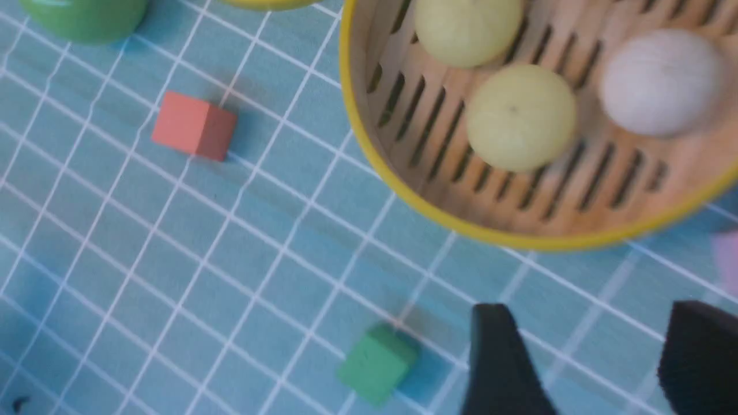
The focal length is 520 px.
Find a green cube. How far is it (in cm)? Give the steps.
Pixel: (380, 359)
Edges: (355, 391), (399, 338)
Span in pixels = √((399 − 355)² + (391 − 338)²) = 69 px
True span ≈ 4.2 cm
Depth = focal length × true span / span in pixels = 520 × 4.2 / 69 = 31.7 cm
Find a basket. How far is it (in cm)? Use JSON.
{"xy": [629, 182], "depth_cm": 28.6}
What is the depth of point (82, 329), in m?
0.429
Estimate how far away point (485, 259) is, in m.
0.336
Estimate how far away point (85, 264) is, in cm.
43.1
